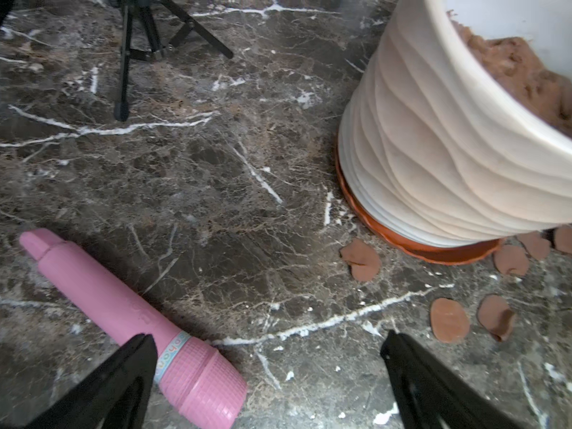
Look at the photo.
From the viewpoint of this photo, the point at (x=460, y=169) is 15.1 centimeters away.
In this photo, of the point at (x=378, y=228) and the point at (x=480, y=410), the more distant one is the point at (x=378, y=228).
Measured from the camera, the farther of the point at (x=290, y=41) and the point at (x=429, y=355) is the point at (x=290, y=41).
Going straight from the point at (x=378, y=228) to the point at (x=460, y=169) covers 10.9 centimeters.
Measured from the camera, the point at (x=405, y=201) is 19.9 centimeters away.
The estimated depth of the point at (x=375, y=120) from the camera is 18.8 centimeters.
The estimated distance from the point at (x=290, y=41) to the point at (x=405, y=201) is 28.3 centimeters.
